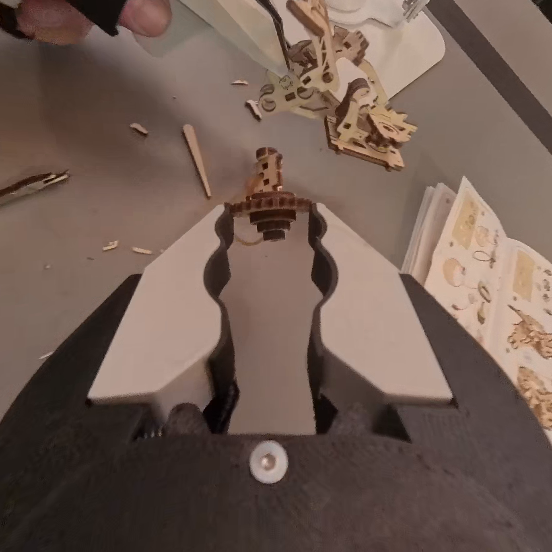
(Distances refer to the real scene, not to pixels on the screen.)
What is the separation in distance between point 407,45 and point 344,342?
33.9 centimetres

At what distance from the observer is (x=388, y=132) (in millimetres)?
170

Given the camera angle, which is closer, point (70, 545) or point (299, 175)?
point (70, 545)

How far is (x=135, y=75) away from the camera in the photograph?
205mm

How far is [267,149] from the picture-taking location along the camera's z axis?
0.445 feet

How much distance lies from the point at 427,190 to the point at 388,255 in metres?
0.07

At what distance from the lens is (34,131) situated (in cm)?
18.1

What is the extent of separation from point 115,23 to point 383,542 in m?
0.19

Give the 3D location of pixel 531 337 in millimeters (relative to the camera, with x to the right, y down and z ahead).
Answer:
(204, 47, 269)

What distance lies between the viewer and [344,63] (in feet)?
0.50

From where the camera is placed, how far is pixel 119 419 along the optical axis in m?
0.06

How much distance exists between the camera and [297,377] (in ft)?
0.70

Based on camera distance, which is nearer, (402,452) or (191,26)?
(402,452)

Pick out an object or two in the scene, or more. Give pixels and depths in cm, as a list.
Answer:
- strip (7,194): 16.7 cm
- axle (268,207): 12.2 cm
- assembly (333,89): 14.2 cm
- open instruction booklet (505,320): 26.5 cm

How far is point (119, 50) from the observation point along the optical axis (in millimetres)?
204

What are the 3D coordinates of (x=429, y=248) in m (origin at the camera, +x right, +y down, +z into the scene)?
(0.118, -0.023, 0.250)

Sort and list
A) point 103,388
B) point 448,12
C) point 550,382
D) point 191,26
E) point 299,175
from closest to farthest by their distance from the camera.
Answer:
point 103,388
point 191,26
point 299,175
point 550,382
point 448,12
